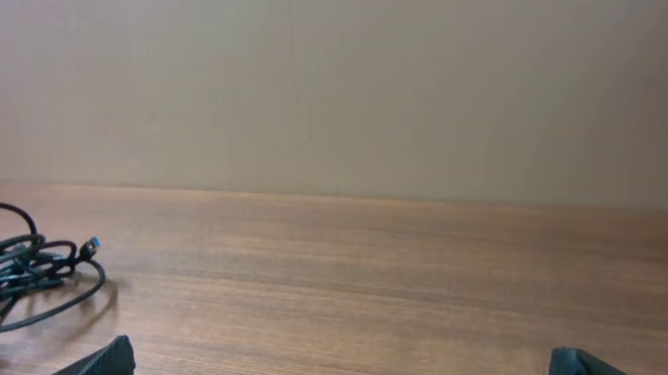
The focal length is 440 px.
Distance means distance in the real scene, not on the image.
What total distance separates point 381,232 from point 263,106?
252 millimetres

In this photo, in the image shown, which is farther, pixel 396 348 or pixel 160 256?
pixel 160 256

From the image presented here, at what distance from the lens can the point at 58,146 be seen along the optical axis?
0.75 m

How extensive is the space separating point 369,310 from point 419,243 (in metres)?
0.14

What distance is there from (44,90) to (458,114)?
25.31 inches

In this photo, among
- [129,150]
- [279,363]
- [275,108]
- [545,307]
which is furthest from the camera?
[129,150]

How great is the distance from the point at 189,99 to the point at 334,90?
8.73 inches

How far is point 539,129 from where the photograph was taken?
0.56 meters

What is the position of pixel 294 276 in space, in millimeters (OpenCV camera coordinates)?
(-41, 94, 461)

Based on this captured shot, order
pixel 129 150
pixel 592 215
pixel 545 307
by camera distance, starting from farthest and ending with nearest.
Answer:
pixel 129 150, pixel 592 215, pixel 545 307

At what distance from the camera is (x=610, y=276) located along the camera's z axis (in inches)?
16.83

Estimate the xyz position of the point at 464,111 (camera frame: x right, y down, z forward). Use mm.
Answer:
(171, -99, 575)

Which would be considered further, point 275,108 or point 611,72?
point 275,108

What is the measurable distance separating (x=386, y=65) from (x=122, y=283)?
40.7 cm

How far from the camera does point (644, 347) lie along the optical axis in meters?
0.34

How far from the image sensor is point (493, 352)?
1.127 feet

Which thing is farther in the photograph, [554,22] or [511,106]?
[511,106]

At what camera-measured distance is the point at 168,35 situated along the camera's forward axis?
0.63 m

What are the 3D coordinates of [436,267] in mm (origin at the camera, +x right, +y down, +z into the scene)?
(110, 85, 462)

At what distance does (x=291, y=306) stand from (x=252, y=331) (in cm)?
4.5

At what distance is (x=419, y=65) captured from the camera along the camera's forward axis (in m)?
0.57

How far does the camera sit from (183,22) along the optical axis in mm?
619

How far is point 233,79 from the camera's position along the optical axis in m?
0.63
